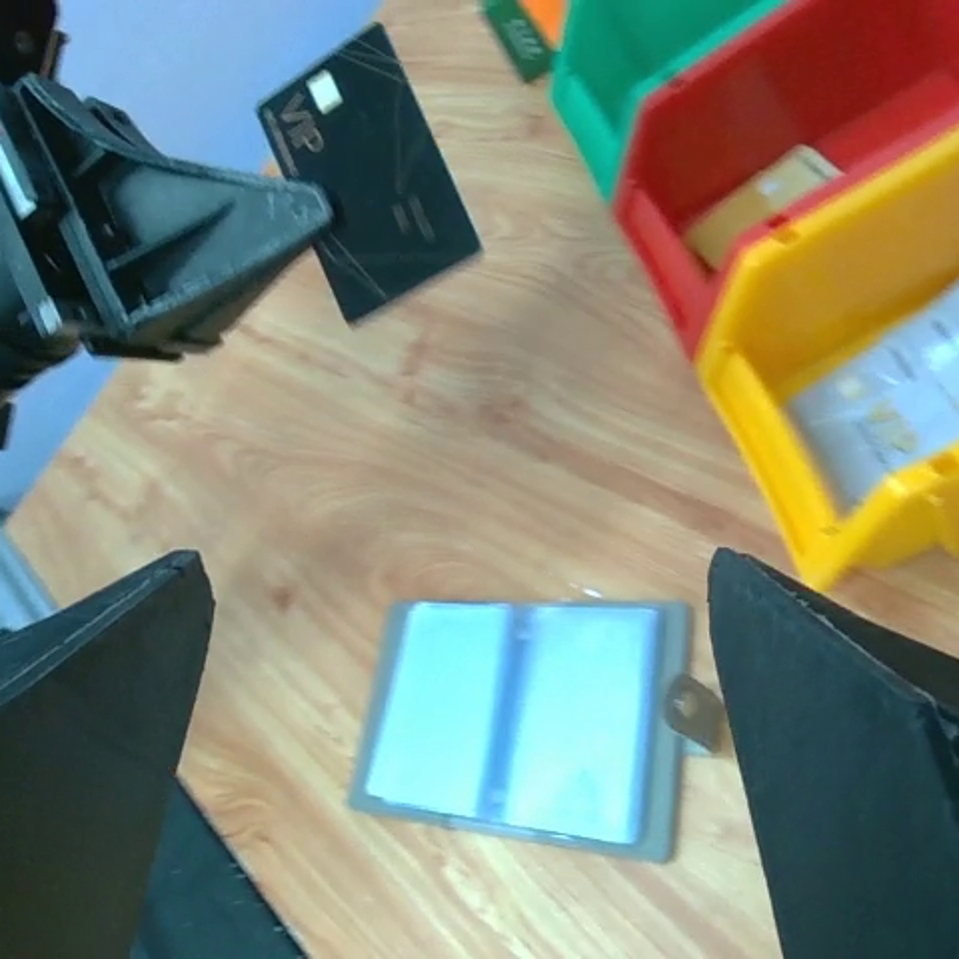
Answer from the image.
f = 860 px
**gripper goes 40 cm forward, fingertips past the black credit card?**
yes

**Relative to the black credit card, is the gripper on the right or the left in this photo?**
right

